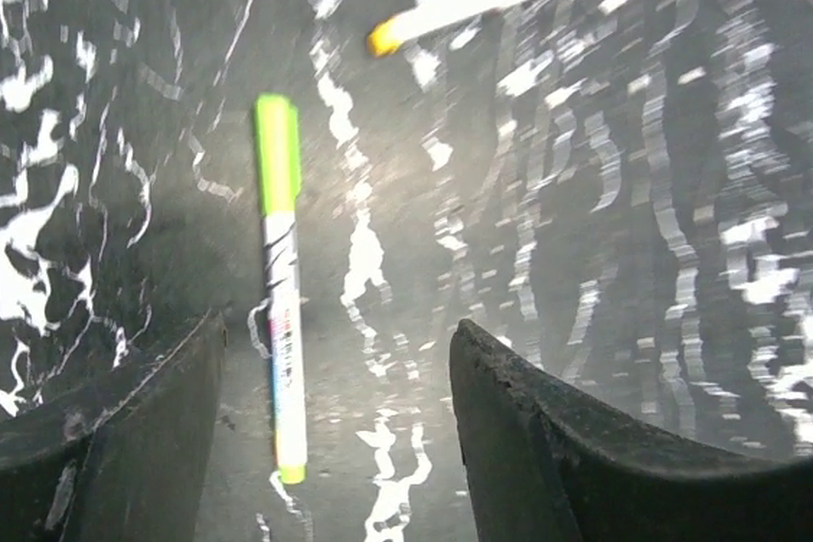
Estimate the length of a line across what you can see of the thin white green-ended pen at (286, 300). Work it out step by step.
Physical span ≈ 14.5 cm
Edges: (274, 93), (298, 482)
Span in pixels = sqrt((298 - 274)^2 + (482 - 93)^2) = 390 px
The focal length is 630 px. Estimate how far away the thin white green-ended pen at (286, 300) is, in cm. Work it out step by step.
Depth = focal length * physical span / span in pixels = 630 * 14.5 / 390 = 23.4 cm
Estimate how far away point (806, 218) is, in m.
0.29
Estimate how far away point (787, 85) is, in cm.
28.3
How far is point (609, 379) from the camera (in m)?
0.27
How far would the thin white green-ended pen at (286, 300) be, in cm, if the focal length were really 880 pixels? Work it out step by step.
Depth = focal length * physical span / span in pixels = 880 * 14.5 / 390 = 32.7 cm
